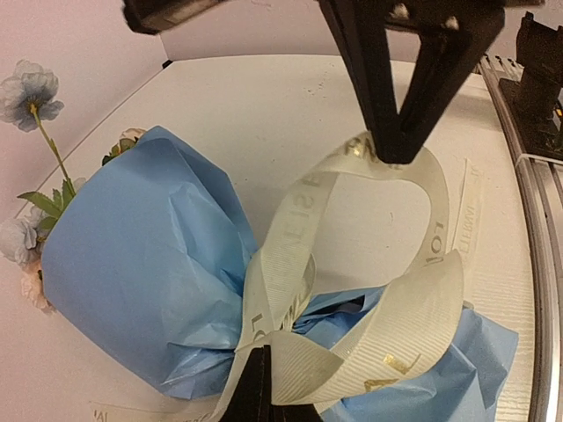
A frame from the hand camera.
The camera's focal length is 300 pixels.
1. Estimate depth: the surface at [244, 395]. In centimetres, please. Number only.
6.4
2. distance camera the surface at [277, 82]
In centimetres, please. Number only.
48.8
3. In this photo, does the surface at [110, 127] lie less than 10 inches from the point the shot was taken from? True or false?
False
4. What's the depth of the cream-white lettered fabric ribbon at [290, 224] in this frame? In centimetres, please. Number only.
14.2
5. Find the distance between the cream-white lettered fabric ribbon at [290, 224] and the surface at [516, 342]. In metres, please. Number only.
0.181
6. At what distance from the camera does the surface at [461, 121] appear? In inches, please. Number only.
13.7
